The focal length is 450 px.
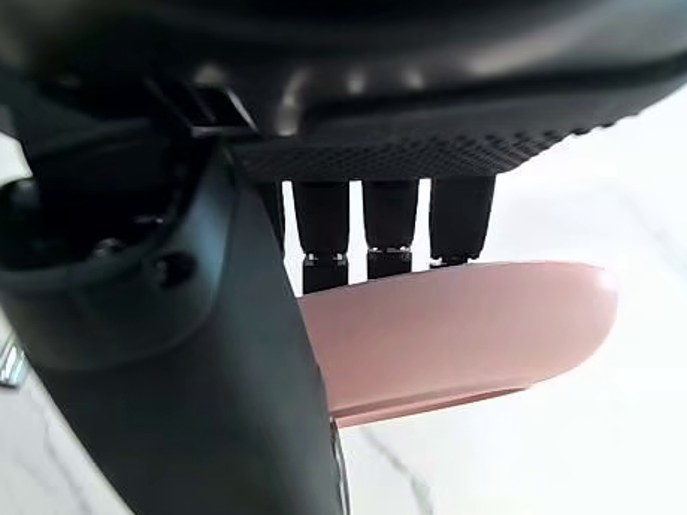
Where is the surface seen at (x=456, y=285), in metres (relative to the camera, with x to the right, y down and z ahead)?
(0.024, 0.006, 0.098)

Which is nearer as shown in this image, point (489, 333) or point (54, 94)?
point (54, 94)

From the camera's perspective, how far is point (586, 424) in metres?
0.505

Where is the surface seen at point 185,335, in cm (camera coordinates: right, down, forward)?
(-1.8, 0.9, 5.1)

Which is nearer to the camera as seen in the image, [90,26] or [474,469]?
[90,26]

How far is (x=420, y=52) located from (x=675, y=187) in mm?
720

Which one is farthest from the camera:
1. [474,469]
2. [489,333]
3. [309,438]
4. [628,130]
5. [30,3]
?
[628,130]

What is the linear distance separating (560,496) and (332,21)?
1.886 ft

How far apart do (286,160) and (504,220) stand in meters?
0.598

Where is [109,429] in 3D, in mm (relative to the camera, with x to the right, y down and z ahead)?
(-29, 21, 55)

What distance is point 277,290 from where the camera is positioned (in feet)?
0.211

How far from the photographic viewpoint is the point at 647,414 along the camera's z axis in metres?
0.502

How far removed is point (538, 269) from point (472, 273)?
1.5 centimetres

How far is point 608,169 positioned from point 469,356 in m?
0.655

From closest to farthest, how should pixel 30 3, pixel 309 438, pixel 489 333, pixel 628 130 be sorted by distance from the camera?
1. pixel 30 3
2. pixel 309 438
3. pixel 489 333
4. pixel 628 130

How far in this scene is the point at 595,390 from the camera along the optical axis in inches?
20.46

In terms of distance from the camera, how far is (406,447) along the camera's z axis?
1.697ft

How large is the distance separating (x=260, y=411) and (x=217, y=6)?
47mm

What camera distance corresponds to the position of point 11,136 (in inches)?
2.12

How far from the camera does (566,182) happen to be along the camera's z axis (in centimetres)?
63.6

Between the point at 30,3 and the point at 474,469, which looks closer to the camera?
the point at 30,3

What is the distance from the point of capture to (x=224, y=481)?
6.2 cm

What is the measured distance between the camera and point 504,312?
9.8 centimetres
